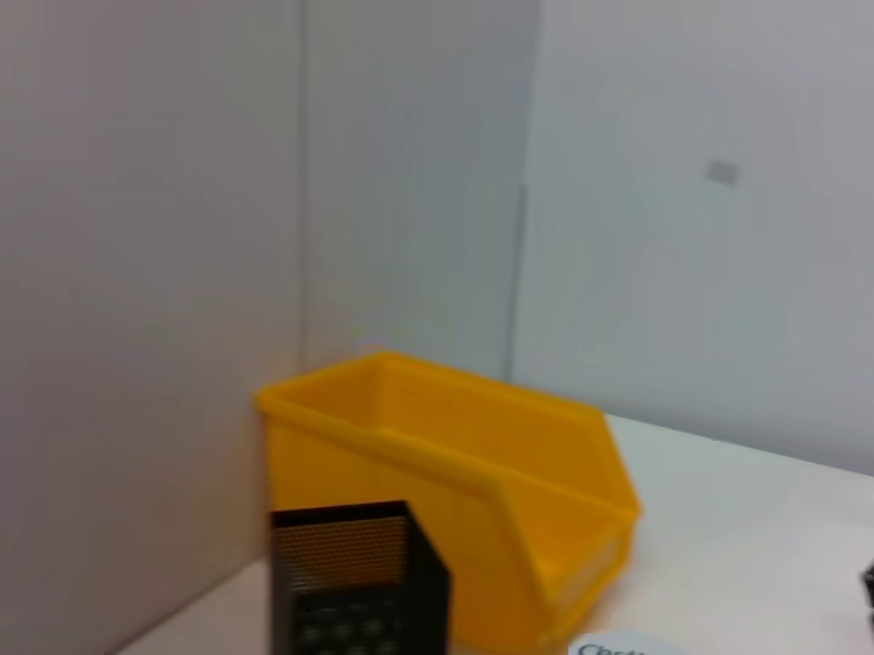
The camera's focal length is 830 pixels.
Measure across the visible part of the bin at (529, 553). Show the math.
True size ≈ 24.4 cm
Edge pixels: (267, 454), (628, 553)
Size in pixels = √((628 − 267)² + (553 − 454)²) = 374 px
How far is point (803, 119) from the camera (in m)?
0.78
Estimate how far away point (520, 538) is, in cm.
44.6
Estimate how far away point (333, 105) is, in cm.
56.3
